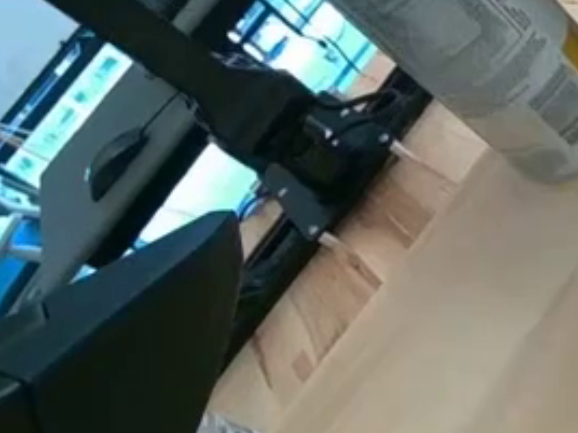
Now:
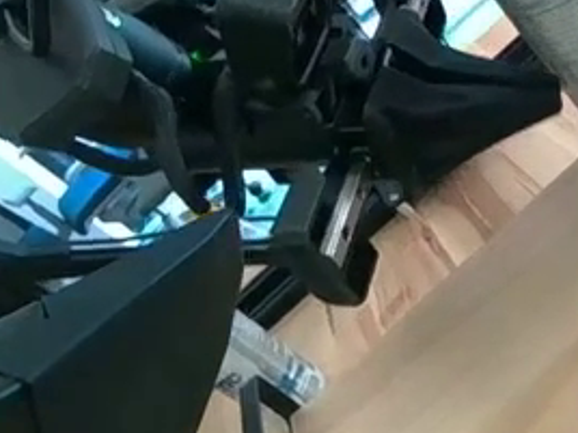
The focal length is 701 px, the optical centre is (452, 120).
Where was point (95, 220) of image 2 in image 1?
hidden
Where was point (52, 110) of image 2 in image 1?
moved
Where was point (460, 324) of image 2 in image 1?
[385, 359]
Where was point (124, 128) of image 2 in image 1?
moved
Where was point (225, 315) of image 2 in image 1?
on the gripper
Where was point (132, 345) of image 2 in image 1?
on the gripper
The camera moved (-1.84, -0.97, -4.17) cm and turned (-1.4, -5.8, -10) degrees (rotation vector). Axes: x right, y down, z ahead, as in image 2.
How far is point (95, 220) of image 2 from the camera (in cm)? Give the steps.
Match in image 1: hidden, so can't triangulate
Estimated depth ≈ 275.4 cm
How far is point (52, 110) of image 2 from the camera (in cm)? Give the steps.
Match in image 1: it moved, so can't triangulate
Estimated depth ≈ 26.5 cm
